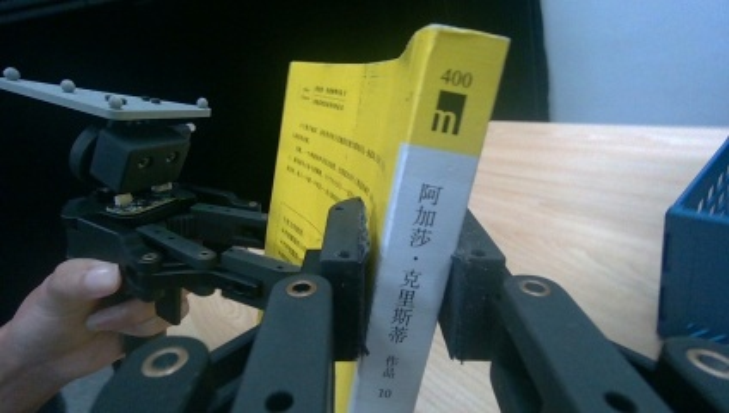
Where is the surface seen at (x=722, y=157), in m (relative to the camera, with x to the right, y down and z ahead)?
(0.208, -0.028, 0.215)

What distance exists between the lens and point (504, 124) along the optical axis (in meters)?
0.61

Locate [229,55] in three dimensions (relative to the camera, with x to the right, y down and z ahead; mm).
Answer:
(-395, -441, 1095)

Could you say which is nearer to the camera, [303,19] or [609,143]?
[609,143]

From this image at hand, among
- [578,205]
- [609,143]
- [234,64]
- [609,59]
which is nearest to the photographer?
[578,205]

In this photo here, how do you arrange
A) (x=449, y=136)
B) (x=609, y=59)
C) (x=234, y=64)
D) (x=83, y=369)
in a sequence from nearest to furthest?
(x=449, y=136) < (x=83, y=369) < (x=234, y=64) < (x=609, y=59)

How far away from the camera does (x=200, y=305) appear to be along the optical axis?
0.40m

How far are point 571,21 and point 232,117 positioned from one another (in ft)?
4.97

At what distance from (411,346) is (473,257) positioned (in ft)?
0.08

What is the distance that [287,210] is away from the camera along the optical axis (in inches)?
7.70

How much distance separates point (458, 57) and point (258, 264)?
5.00 inches

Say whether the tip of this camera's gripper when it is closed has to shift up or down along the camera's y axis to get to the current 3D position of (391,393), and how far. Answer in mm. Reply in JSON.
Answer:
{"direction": "down", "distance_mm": 36}

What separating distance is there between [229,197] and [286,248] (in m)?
0.07

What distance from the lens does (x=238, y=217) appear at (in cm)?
22.4

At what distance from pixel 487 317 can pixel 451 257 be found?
0.01 meters

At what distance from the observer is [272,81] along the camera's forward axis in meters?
1.21

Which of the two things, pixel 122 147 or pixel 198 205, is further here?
pixel 198 205

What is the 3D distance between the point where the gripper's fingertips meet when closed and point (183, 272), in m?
0.11

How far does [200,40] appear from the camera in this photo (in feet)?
3.38

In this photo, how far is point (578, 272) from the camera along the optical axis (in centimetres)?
28.2

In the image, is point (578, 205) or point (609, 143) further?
point (609, 143)

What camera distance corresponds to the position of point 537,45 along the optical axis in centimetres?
179.0

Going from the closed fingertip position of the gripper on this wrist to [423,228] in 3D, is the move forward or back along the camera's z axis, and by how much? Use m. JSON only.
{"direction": "back", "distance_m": 0.038}

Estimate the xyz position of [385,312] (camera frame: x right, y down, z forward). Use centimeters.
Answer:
(0.5, 2.2, 7.9)

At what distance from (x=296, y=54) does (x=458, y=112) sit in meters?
1.29

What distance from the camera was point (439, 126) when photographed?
69 millimetres

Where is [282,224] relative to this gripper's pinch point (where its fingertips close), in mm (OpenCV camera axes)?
(-52, 4, 89)
